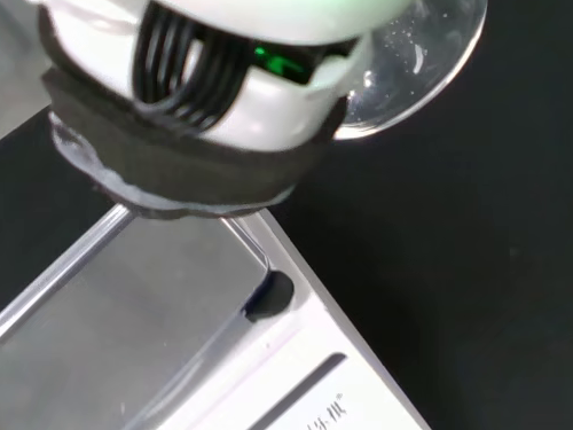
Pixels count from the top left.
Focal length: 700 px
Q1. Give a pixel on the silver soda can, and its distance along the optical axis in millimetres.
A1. not in view

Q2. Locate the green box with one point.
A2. not found

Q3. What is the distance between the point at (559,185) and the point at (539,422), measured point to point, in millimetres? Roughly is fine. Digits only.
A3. 124

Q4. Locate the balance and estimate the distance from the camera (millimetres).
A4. (148,373), 371 mm

